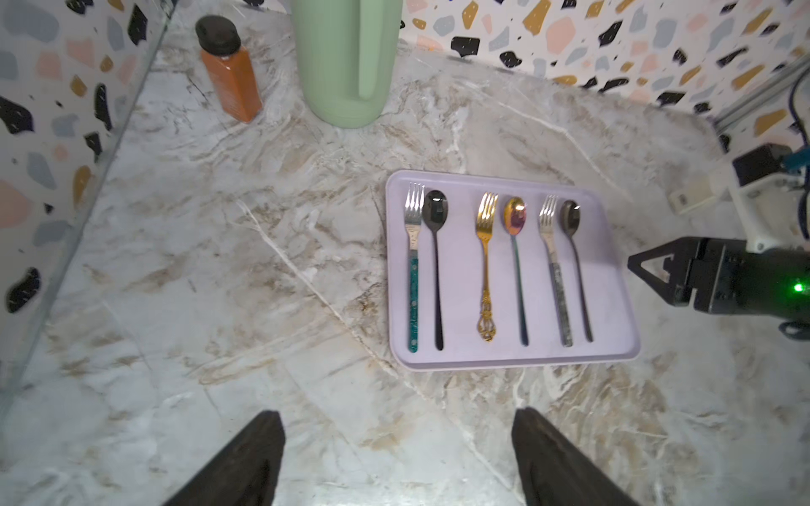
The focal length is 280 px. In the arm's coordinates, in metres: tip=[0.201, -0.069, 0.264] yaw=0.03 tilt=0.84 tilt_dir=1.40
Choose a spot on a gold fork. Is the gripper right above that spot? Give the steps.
Gold fork: at (487, 206)
Going straight down, the gripper lands at: (352, 386)
Error right in the picture ≈ 0.186 m
Error up in the picture ≈ 0.233 m
Picture right, in the arm's axes = (cos(yaw), sin(yaw)) = (cos(0.03), sin(0.03)) = (1.000, 0.030)
Picture up, in the arm's axes = (-sin(yaw), cos(yaw)) = (-0.030, 1.000)
Move = error right * picture right + error up * picture up = 0.186 * (1.000, 0.030) + 0.233 * (-0.030, 1.000) = (0.179, 0.239) m
Goal = tip + move = (0.201, -0.069) + (0.179, 0.239) = (0.380, 0.170) m
Distance to move = sqrt(0.179^2 + 0.239^2) = 0.299 m
Lined up (within 0.02 m)? 0.299 >= 0.02, so no
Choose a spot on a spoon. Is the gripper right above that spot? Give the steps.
Spoon: at (434, 209)
Going straight down, the gripper lands at: (352, 386)
Error right in the picture ≈ 0.099 m
Error up in the picture ≈ 0.213 m
Picture right, in the arm's axes = (cos(yaw), sin(yaw)) = (cos(0.03), sin(0.03)) = (1.000, 0.030)
Picture up, in the arm's axes = (-sin(yaw), cos(yaw)) = (-0.030, 1.000)
Move = error right * picture right + error up * picture up = 0.099 * (1.000, 0.030) + 0.213 * (-0.030, 1.000) = (0.093, 0.216) m
Goal = tip + move = (0.201, -0.069) + (0.093, 0.216) = (0.294, 0.147) m
Distance to move = sqrt(0.093^2 + 0.216^2) = 0.235 m
Lined up (within 0.02 m)? 0.235 >= 0.02, so no
